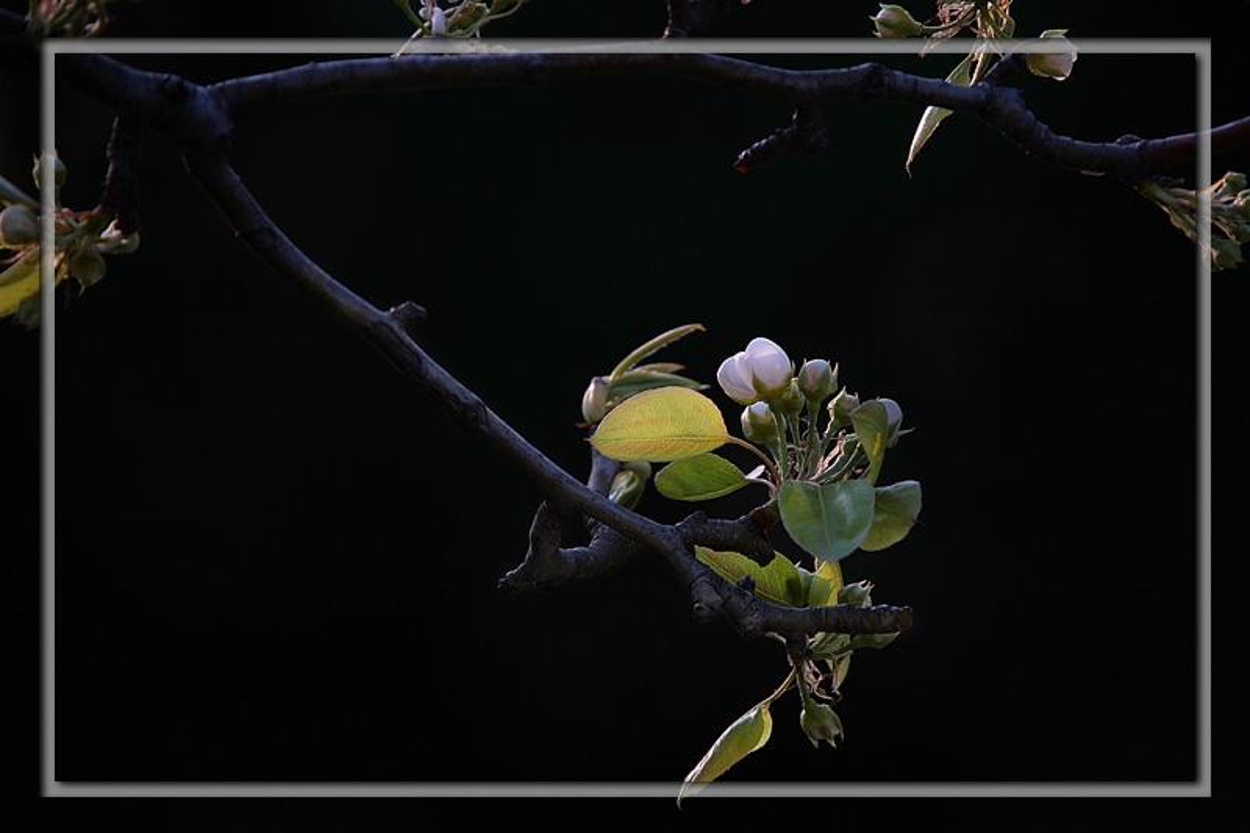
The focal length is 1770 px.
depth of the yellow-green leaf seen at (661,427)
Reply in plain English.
Estimated at 386 mm.
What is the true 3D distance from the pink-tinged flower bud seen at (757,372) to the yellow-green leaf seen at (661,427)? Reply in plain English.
About 25 mm, straight-line.
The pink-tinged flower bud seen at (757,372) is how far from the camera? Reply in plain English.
I'd estimate 392 mm.
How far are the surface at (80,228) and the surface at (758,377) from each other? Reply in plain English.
My estimate is 147 mm.
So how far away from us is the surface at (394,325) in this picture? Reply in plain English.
Around 355 mm.
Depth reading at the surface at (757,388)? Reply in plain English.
About 393 mm.
